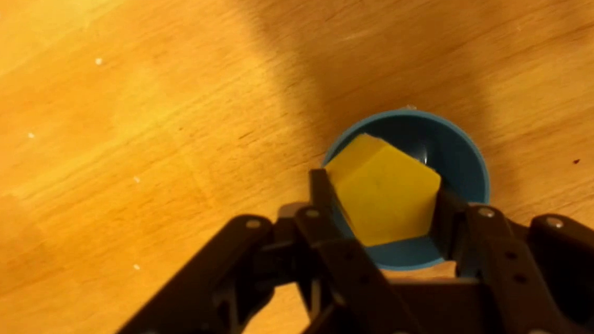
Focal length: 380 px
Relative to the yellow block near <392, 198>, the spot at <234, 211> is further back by 14.7 cm.
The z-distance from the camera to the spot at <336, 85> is 26.2 cm.
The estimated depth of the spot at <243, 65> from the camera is 27.1 cm.
